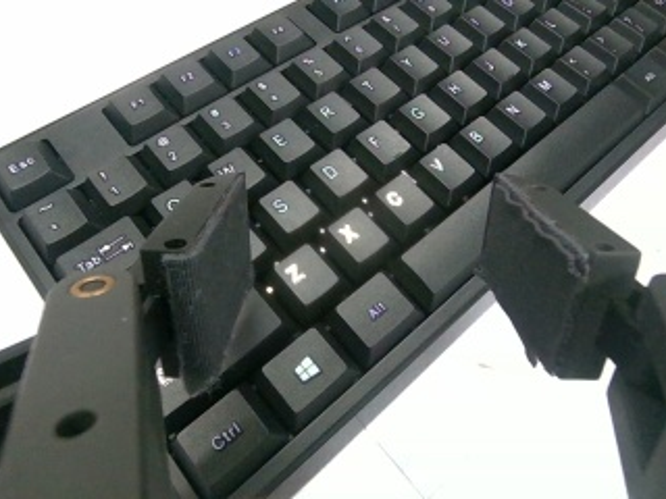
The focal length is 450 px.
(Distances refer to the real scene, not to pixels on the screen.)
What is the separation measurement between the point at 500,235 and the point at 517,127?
76 millimetres

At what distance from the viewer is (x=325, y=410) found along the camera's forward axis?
0.362 feet

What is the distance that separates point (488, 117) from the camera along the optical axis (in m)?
0.154

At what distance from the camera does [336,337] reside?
119 mm

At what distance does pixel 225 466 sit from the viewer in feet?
0.331

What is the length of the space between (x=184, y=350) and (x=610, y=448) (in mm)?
119

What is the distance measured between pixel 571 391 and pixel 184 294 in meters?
0.114

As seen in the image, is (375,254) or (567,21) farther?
(567,21)

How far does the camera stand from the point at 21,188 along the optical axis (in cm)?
12.7

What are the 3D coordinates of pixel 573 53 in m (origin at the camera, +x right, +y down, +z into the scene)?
(0.090, -0.073, 0.166)

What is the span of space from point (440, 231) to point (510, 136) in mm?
48

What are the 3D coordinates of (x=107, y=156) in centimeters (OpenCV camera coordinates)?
(-6.9, -2.8, 13.7)

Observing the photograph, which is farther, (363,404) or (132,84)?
(132,84)

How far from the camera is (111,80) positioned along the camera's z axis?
0.175 metres

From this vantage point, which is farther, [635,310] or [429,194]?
[429,194]

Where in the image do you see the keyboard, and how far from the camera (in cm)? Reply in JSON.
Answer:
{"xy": [386, 156], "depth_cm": 13.9}

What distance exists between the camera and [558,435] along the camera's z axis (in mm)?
123

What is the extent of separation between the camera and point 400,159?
0.140 m
